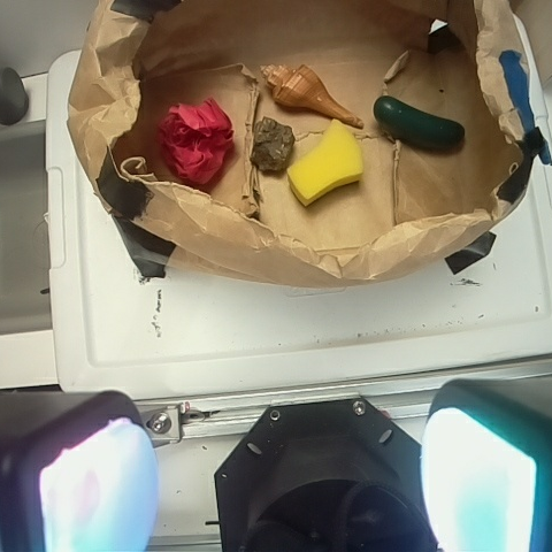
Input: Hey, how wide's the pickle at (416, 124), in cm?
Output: 2.5cm
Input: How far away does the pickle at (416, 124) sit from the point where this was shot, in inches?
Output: 10.5in
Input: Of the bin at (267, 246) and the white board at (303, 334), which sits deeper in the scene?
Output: The white board
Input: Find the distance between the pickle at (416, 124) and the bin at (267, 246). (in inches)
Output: 7.1in
